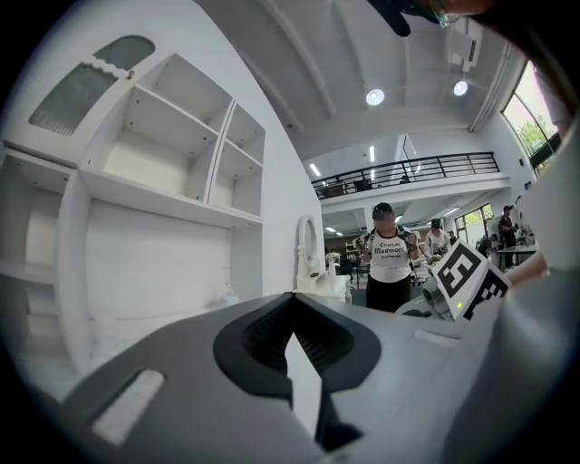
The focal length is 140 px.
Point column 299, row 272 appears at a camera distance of 1298 millimeters.
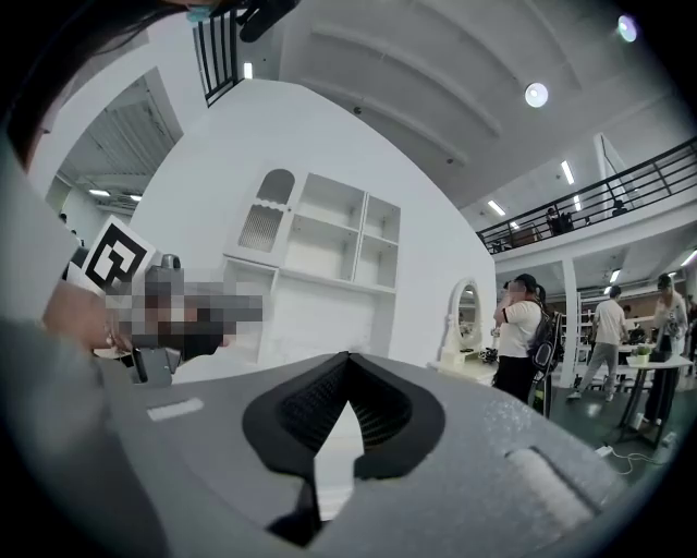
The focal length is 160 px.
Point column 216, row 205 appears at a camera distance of 868 millimeters.
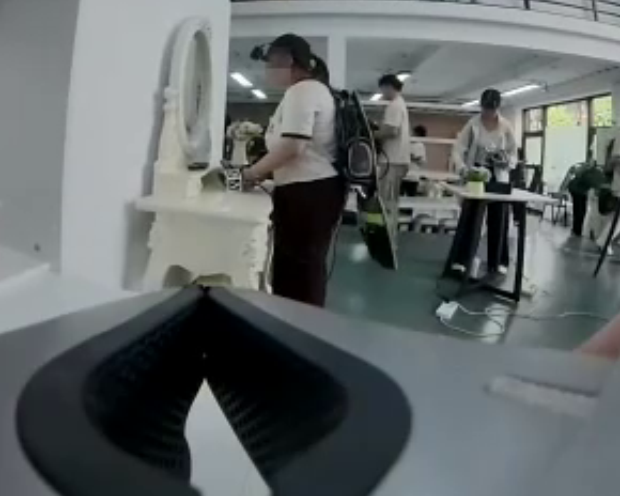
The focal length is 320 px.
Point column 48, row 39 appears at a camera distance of 315 millimeters.
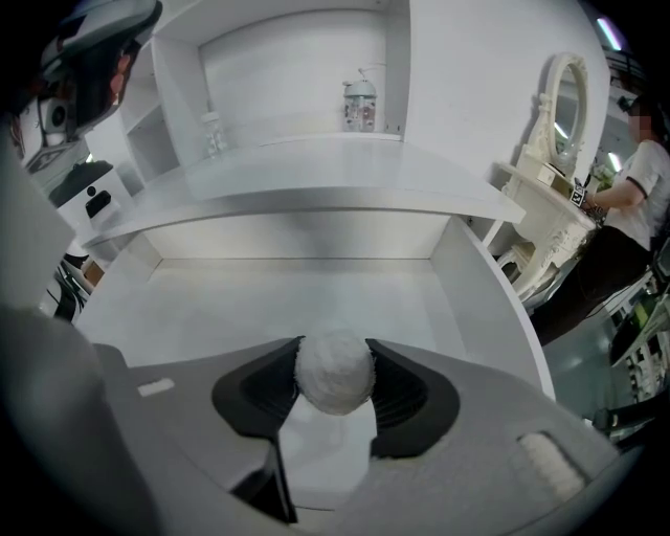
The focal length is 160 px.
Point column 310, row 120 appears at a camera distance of 463 millimeters.
